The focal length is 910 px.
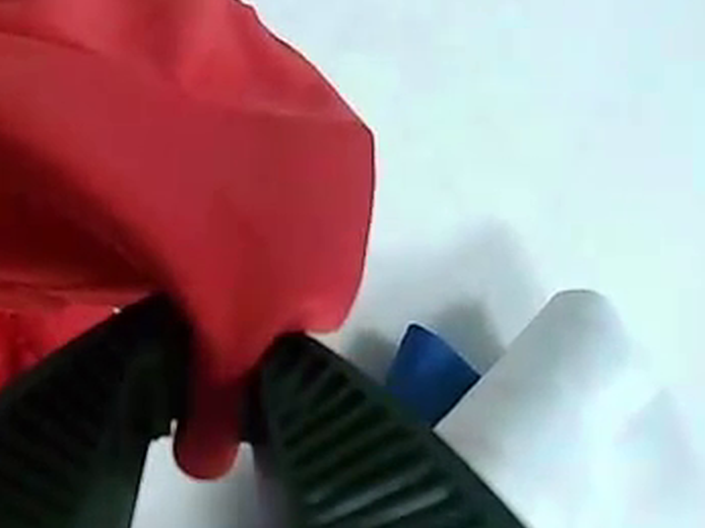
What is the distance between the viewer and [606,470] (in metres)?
0.230

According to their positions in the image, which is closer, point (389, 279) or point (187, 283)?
point (187, 283)

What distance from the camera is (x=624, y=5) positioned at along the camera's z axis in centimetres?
31.4

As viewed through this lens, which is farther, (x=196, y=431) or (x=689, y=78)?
(x=689, y=78)

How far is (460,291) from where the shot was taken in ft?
0.903

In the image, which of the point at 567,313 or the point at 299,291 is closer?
the point at 299,291

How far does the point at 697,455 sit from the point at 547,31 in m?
0.137

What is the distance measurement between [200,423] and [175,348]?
0.012m

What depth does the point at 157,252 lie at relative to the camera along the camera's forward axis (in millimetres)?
133

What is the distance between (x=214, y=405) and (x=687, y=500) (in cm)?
15.3

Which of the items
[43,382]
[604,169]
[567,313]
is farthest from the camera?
[604,169]

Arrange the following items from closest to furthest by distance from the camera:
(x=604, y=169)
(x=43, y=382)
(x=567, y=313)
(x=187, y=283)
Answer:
(x=43, y=382) → (x=187, y=283) → (x=567, y=313) → (x=604, y=169)

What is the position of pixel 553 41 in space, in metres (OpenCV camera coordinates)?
(0.065, -0.072, 0.299)

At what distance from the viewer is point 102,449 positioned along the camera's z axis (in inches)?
3.98

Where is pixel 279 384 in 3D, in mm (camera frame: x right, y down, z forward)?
(-9, 16, 119)

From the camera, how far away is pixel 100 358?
0.118 metres

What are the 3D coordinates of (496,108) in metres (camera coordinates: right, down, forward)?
(0.045, -0.048, 0.287)

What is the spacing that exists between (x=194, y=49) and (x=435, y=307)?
10.6 centimetres

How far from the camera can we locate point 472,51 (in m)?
0.285

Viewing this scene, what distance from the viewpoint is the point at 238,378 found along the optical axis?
12.7cm

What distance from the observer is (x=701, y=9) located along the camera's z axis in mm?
329

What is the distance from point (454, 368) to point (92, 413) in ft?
0.503

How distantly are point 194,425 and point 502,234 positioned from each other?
169 mm
